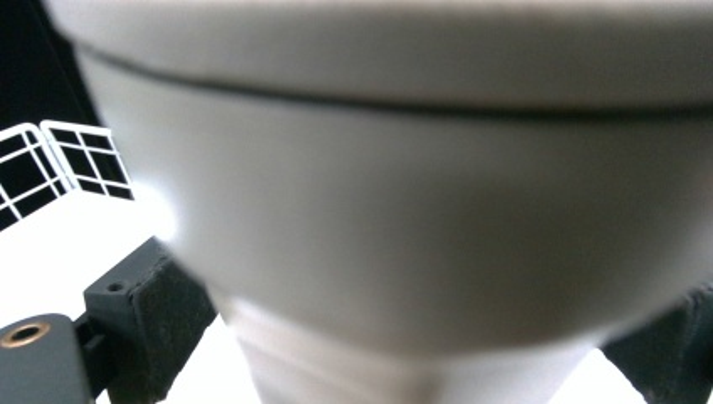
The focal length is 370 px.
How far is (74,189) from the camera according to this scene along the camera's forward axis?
0.261 m

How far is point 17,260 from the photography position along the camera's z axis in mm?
209

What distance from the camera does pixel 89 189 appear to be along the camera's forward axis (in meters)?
0.261

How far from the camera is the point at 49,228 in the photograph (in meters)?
0.230

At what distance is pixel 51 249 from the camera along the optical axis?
0.214 meters

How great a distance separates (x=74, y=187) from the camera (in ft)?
0.856
